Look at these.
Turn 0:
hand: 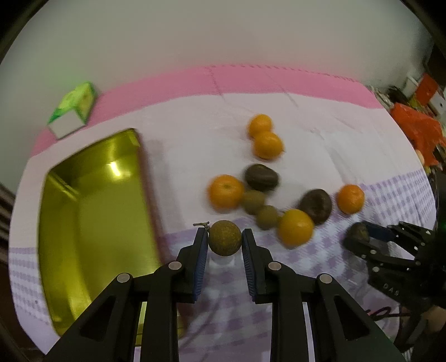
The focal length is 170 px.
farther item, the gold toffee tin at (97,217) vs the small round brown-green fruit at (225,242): the gold toffee tin
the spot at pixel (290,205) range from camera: 7.7 in
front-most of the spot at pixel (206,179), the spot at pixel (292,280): the spot at pixel (292,280)
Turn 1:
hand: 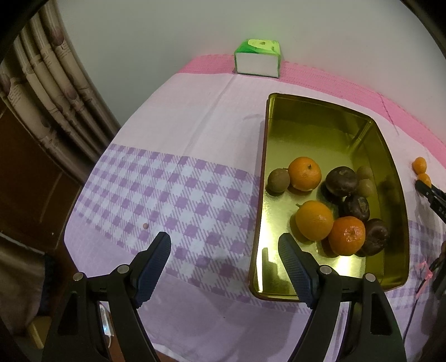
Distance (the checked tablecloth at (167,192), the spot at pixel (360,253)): 9.4 in
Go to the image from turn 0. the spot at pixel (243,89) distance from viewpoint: 12.3 in
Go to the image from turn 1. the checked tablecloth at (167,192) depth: 7.7 in
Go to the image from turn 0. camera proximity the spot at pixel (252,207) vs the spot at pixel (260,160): the spot at pixel (252,207)
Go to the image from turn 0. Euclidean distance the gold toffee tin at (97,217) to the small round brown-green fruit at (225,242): 7.0 in
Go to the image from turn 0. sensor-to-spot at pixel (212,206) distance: 7.6 in
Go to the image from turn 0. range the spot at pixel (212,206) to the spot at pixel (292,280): 5.4 in
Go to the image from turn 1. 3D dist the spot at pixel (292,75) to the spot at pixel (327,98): 4.1 in
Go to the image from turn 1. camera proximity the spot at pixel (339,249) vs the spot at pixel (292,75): the spot at pixel (339,249)
